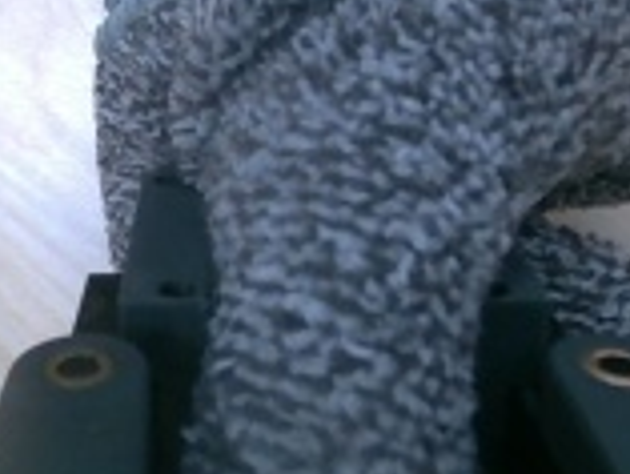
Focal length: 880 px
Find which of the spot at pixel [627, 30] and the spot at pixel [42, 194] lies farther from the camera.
The spot at pixel [42, 194] lies farther out.
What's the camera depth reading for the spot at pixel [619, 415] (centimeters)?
Roughly 7.0 cm from the viewpoint.
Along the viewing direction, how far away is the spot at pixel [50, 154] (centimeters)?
16.8 cm, roughly.
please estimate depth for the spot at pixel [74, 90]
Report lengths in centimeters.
17.4 cm, roughly.
